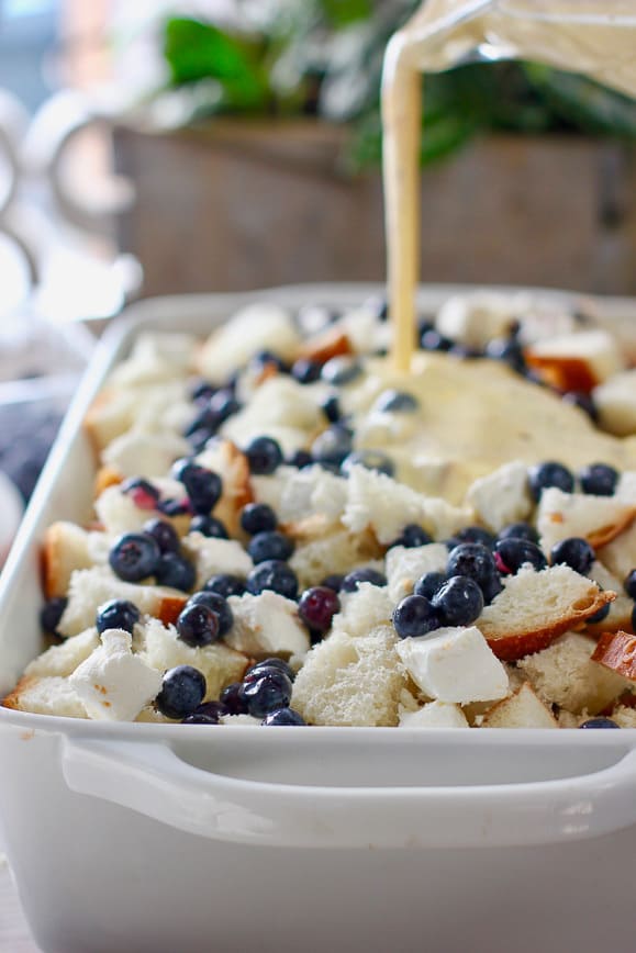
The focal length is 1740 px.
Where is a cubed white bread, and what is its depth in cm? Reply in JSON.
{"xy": [538, 609], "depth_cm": 44.5}
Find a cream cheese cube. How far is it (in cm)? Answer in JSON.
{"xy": [455, 665], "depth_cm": 41.9}
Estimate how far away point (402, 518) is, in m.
0.492
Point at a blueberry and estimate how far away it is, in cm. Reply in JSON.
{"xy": [199, 484], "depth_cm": 52.0}
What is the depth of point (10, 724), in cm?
39.7
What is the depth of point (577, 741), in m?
0.391
